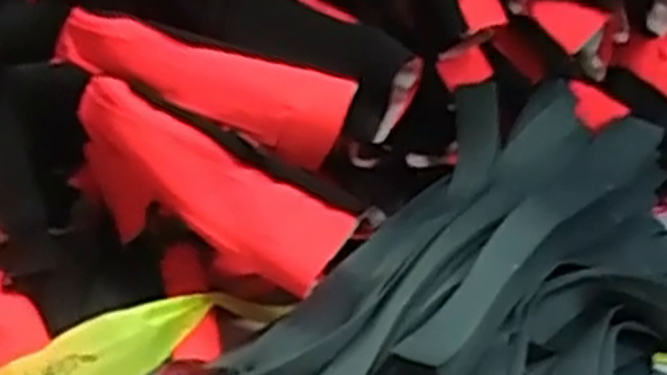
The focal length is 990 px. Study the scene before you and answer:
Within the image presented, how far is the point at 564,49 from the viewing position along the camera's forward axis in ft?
2.851

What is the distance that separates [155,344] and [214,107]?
0.599ft

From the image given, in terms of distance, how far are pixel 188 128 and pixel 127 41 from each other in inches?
3.29

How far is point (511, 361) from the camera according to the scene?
668mm

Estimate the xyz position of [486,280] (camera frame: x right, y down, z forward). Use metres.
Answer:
(0.107, 0.065, 0.690)

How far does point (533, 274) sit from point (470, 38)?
0.232 meters

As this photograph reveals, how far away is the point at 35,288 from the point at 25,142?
11.0 cm

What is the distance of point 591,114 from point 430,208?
0.219 meters

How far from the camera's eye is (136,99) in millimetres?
727

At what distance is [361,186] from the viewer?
86.7 cm

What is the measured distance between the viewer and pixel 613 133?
3.134 ft

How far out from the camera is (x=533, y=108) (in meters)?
0.900

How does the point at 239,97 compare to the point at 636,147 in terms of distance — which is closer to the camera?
the point at 239,97

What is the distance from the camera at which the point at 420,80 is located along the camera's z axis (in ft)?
2.758

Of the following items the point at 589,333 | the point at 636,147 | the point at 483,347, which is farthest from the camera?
the point at 636,147

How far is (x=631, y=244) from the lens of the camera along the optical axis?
0.851 m

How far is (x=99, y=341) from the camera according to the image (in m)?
0.673

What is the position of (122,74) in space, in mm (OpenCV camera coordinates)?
(-160, -86, 758)

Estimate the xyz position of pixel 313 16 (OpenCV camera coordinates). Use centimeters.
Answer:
(-1.7, -14.1, 82.5)

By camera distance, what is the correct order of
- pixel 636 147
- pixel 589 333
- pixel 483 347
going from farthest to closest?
pixel 636 147
pixel 589 333
pixel 483 347

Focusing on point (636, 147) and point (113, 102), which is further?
point (636, 147)

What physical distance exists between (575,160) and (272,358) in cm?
37.7

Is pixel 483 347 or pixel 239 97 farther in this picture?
pixel 239 97
